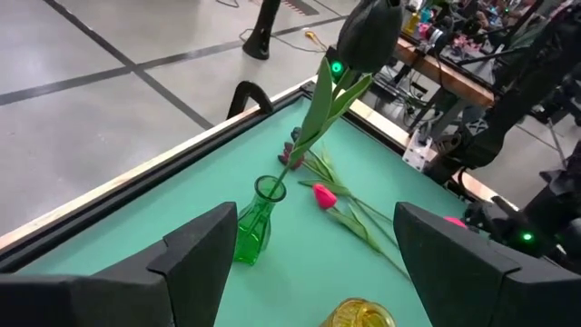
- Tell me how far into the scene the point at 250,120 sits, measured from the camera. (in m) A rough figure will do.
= 0.59
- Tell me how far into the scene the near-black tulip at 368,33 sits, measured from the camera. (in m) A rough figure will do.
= 0.16
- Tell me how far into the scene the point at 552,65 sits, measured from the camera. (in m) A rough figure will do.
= 0.47
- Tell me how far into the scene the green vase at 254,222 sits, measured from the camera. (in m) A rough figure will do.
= 0.36
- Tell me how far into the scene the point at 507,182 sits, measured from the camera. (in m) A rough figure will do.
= 2.67
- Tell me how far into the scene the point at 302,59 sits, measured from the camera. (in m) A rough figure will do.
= 3.00
